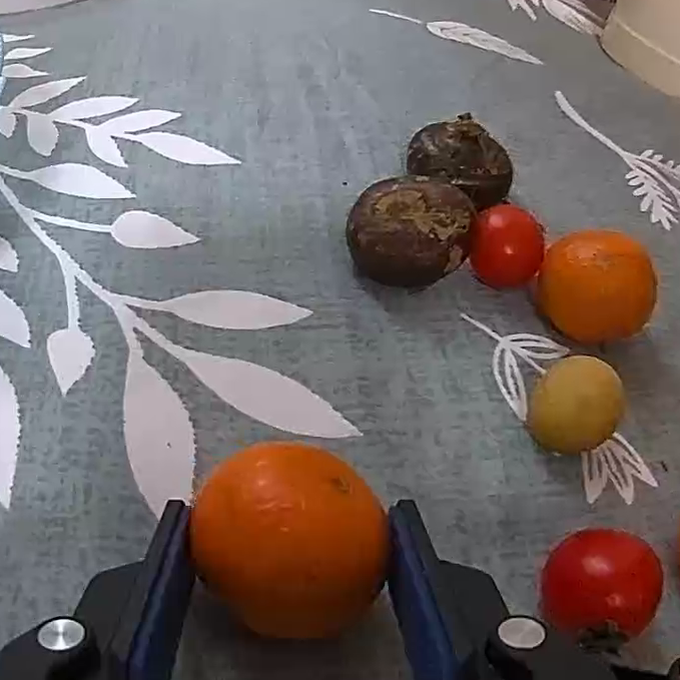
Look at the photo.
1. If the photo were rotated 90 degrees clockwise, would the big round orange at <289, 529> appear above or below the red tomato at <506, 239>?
above
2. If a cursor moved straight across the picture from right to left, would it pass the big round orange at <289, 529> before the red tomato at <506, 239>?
no
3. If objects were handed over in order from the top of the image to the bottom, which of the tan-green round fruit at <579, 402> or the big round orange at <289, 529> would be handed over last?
the big round orange
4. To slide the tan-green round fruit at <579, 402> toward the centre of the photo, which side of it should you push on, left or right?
right
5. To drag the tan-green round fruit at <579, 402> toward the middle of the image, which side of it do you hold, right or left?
left
